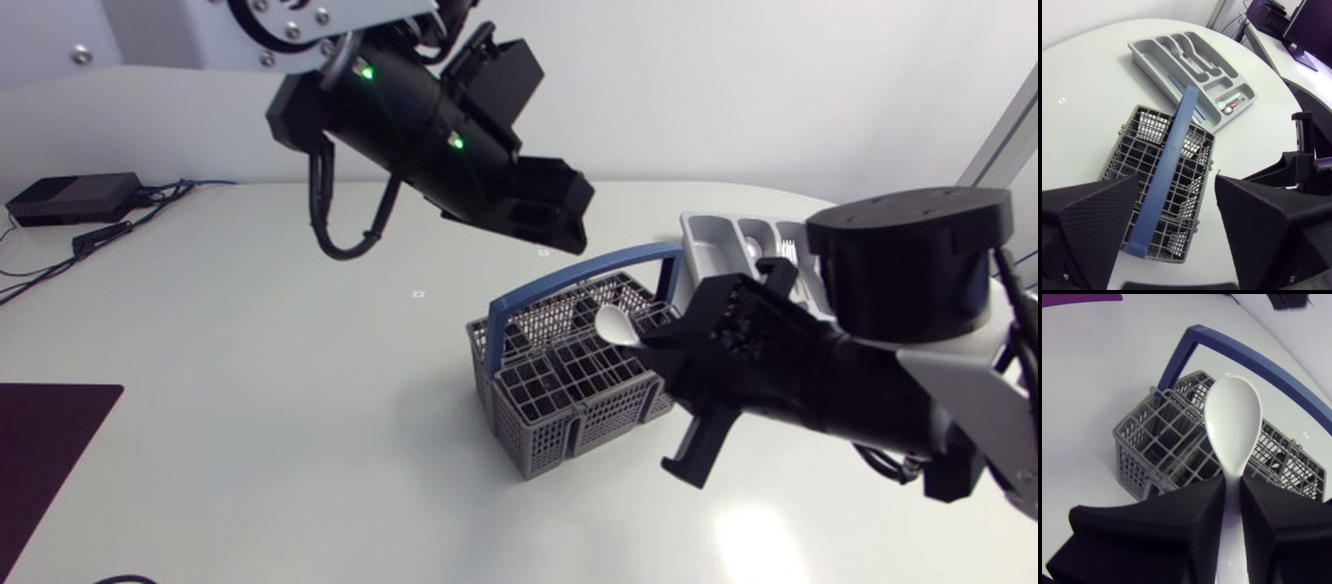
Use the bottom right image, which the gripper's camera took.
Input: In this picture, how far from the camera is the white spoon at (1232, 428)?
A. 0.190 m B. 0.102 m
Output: B
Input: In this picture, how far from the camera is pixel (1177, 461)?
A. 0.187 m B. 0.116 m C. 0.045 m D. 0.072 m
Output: A
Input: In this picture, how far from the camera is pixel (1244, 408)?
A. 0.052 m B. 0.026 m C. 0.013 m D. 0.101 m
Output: D
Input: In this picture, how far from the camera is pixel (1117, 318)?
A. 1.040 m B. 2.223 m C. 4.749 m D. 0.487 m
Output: D
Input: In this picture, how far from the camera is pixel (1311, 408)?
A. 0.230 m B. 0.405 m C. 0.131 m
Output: C
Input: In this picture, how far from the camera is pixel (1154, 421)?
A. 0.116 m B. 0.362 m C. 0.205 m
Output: C
